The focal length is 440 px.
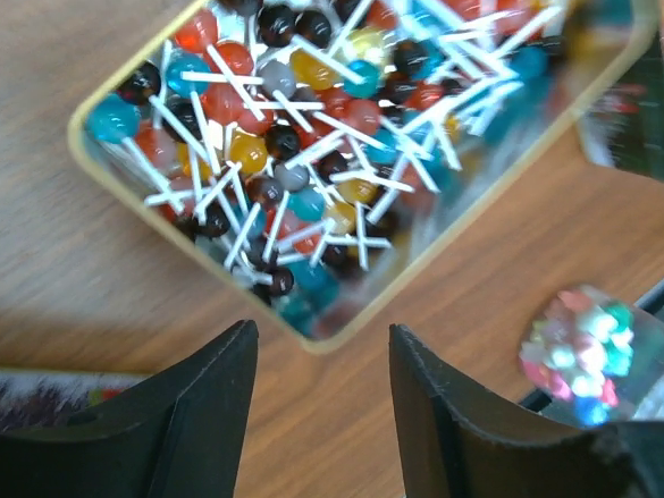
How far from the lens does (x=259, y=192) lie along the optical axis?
6.57 inches

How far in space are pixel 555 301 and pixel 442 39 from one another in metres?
0.209

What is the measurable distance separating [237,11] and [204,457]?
0.139 m

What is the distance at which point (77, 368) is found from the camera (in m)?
0.185

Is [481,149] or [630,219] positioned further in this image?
[630,219]

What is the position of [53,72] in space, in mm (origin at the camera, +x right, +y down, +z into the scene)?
(-89, -57, 144)

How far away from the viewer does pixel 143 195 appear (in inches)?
6.01

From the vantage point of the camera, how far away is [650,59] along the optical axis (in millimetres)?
191

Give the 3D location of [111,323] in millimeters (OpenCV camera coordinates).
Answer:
(-91, 31, 184)

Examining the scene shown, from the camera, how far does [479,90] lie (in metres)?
0.192

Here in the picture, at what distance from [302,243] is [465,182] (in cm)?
7.5

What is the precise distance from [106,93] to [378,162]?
0.328 ft

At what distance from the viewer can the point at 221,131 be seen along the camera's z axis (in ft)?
0.513

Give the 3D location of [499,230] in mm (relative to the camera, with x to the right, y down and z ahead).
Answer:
(99, -11, 257)

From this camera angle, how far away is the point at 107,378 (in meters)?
0.188

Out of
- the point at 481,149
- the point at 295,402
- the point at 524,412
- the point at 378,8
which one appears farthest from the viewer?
the point at 295,402

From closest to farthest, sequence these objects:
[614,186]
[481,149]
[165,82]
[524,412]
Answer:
[524,412], [165,82], [481,149], [614,186]

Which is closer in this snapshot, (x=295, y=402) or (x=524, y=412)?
(x=524, y=412)

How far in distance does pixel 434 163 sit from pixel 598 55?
3.41 inches

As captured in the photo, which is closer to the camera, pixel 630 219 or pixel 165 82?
pixel 165 82

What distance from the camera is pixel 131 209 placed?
170 mm

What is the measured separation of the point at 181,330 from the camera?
7.77 inches

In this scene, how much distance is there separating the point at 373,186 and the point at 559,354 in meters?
0.190
